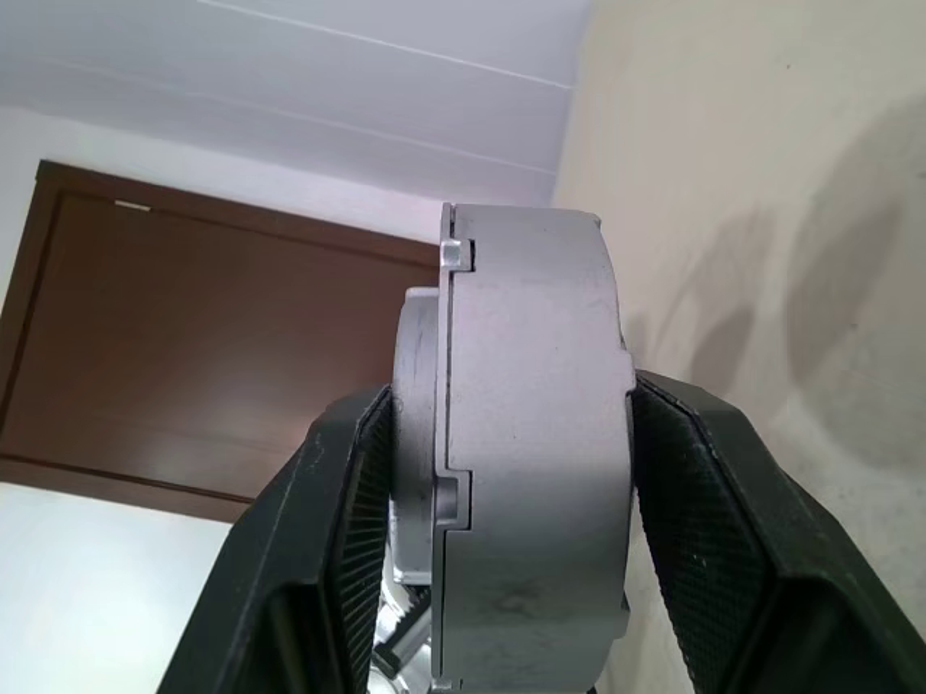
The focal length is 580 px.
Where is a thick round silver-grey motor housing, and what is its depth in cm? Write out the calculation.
Pixel: (512, 379)
Opposite edges: (396, 447), (629, 450)
Size in the image = sqrt((629 - 396)^2 + (450 - 447)^2) = 233 px
Real size: about 3.5 cm
Depth = focal length * real size / size in the image = 580 * 3.5 / 233 = 8.7 cm
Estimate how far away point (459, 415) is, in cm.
8.2
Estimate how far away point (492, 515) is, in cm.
8.0
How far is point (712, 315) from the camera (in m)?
0.282
